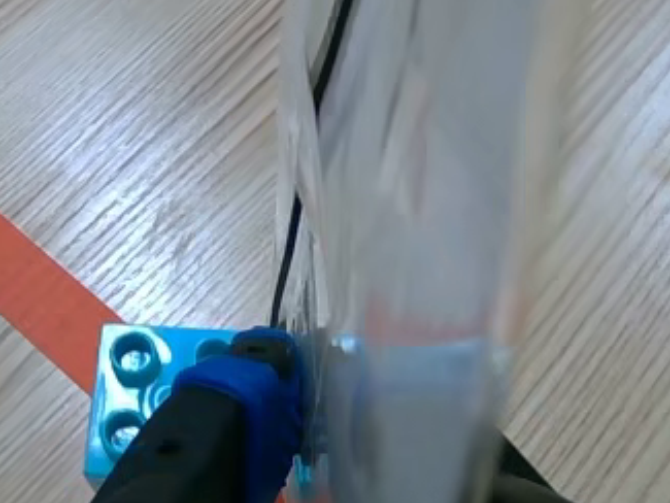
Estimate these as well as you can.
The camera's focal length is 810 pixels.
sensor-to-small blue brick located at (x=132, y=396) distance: 0.177 meters
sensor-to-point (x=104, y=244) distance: 0.212 meters
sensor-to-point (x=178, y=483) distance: 0.098 meters
